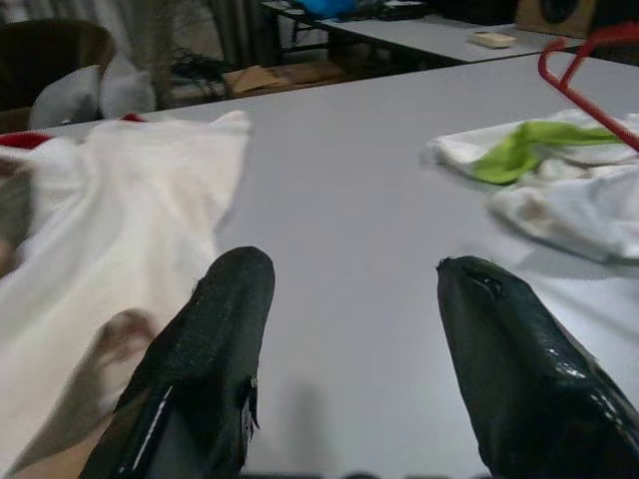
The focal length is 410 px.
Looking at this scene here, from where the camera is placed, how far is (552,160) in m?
0.331

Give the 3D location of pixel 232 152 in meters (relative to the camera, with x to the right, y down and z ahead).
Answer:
(-0.096, -0.092, 0.425)

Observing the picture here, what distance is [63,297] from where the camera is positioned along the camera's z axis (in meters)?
0.260

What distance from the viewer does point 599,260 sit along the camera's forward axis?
0.256 meters

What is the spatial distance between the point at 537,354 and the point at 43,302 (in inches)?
11.05

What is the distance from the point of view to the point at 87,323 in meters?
0.239

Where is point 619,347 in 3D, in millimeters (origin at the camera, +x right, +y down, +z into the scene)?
(149, 54, 203)

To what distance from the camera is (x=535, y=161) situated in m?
0.341

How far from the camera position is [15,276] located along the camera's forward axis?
221 millimetres

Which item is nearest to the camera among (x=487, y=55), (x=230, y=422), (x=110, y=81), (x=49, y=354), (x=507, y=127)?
(x=230, y=422)

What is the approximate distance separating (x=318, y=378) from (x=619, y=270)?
197 millimetres

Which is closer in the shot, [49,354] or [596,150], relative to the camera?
[49,354]

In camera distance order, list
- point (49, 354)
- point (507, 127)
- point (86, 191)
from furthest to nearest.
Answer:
1. point (507, 127)
2. point (86, 191)
3. point (49, 354)

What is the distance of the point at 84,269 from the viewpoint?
278 millimetres

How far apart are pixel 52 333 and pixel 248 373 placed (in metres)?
0.214

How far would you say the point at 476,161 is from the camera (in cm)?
36.3

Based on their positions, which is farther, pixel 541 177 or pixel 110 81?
pixel 110 81

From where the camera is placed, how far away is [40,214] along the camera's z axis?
0.844 ft

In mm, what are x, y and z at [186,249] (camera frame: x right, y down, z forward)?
(-99, 7, 292)

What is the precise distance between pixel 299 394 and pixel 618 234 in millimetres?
222

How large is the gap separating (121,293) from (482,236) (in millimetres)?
245

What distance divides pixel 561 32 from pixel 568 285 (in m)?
0.920

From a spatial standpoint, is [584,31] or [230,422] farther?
[584,31]
